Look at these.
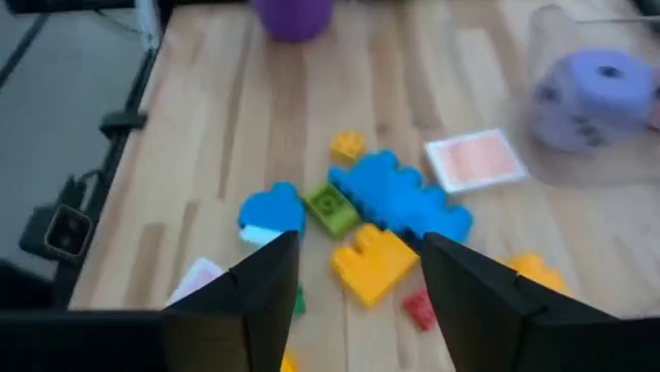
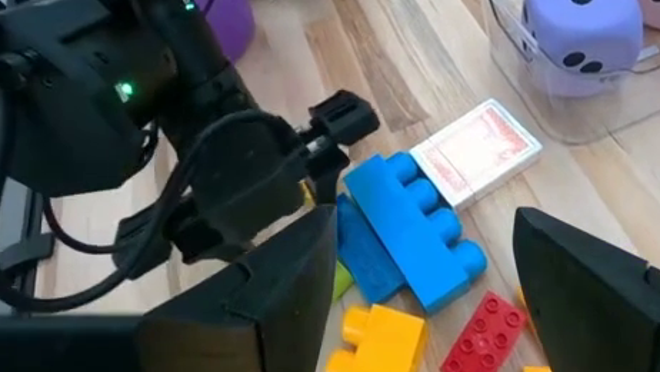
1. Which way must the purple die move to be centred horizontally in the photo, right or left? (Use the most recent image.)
left
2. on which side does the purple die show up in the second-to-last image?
right
